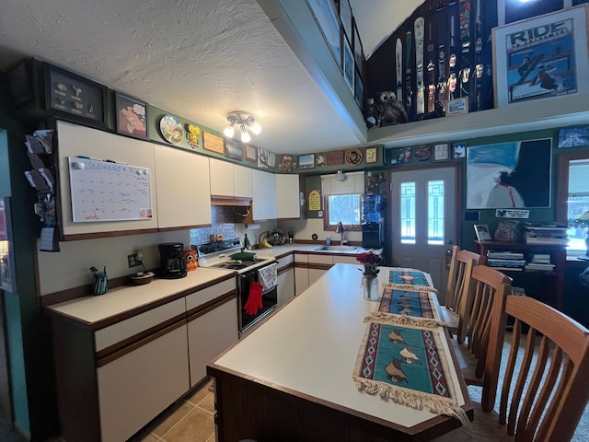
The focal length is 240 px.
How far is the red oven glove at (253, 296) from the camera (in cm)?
245.5
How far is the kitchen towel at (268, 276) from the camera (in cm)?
273.6
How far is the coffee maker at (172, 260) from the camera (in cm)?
209.8
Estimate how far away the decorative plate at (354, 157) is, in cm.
337.7
